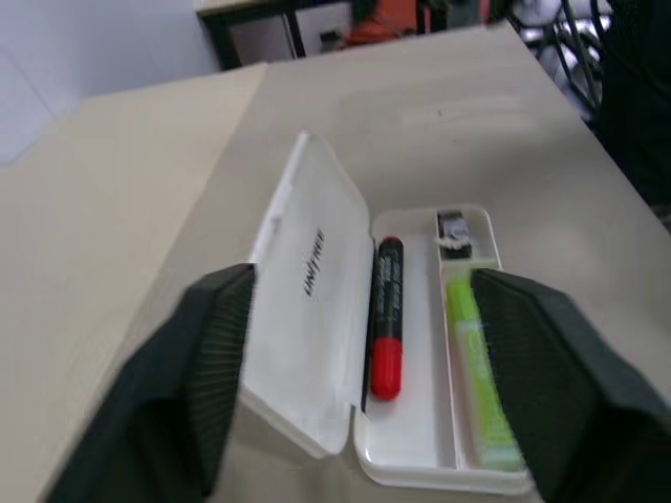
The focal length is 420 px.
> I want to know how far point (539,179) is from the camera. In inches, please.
approximately 13 in
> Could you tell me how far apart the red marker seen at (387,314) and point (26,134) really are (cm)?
approximately 69 cm
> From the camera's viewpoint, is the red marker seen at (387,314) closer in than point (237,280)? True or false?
false
